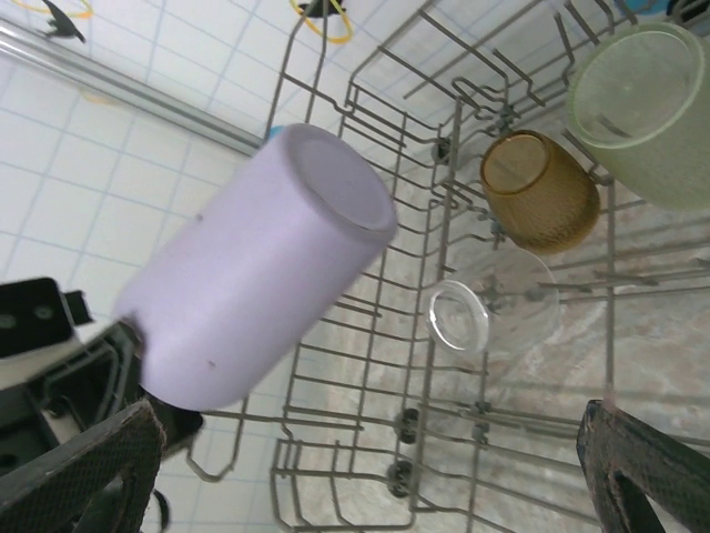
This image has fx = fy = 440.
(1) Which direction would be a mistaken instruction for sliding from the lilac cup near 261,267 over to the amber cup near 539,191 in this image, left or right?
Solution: Left
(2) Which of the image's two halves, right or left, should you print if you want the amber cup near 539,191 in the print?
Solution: Right
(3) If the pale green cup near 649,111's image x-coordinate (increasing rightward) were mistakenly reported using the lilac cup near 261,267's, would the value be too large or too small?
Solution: Too small
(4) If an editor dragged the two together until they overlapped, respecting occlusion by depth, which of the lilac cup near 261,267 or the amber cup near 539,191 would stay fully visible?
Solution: The lilac cup
